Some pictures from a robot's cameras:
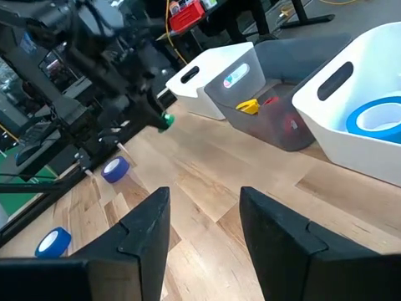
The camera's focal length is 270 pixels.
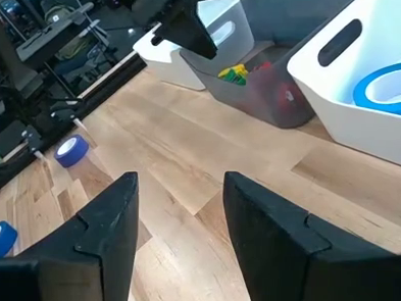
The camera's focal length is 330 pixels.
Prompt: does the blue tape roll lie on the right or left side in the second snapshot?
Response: right

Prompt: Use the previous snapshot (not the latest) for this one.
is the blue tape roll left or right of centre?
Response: right

